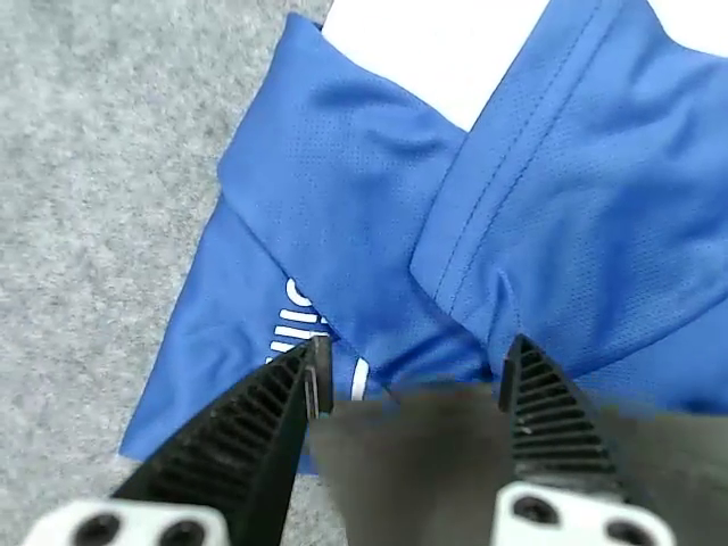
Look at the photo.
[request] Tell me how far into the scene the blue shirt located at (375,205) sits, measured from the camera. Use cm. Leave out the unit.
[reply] 16.1
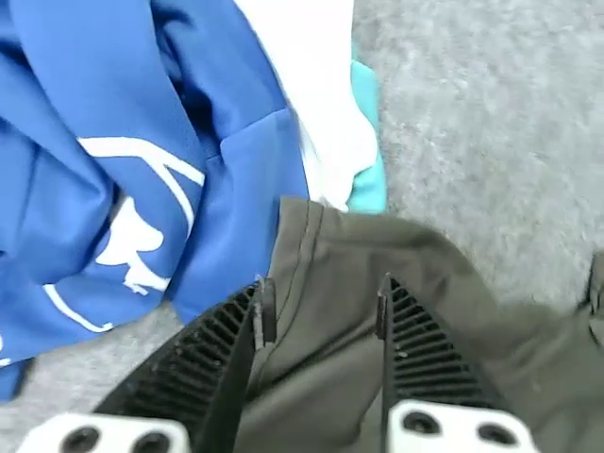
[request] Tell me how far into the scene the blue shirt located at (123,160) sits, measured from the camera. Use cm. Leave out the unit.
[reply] 14.3
